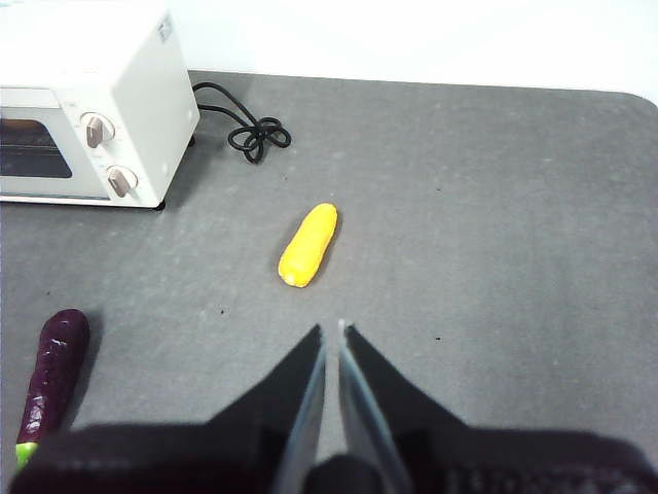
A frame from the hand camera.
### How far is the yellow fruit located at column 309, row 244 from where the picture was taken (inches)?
21.7 in

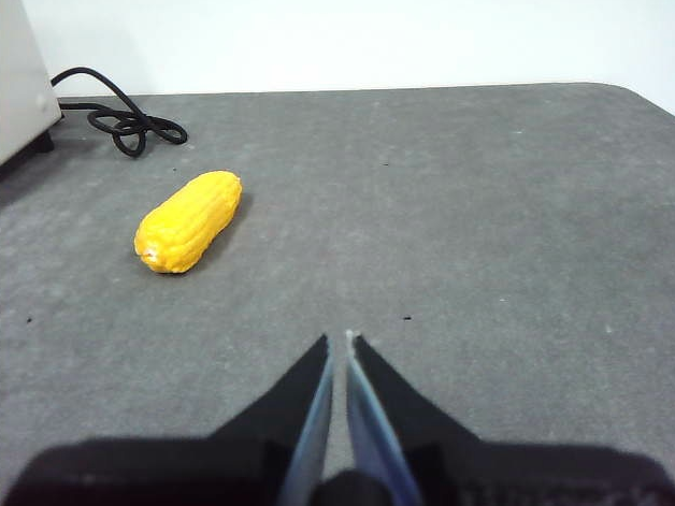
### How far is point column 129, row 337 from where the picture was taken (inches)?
12.0 in

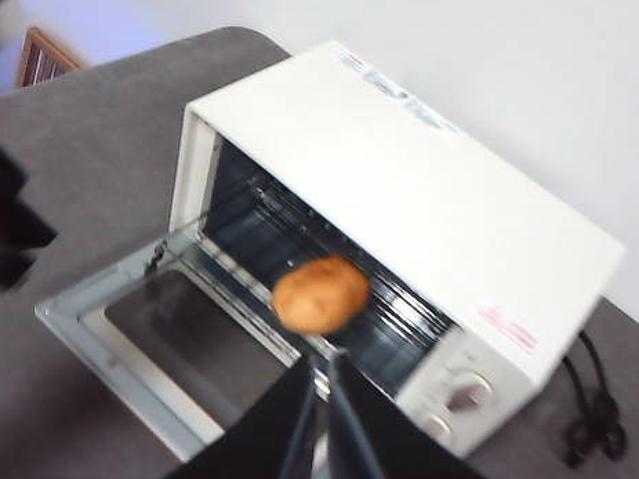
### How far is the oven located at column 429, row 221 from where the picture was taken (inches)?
19.6 in

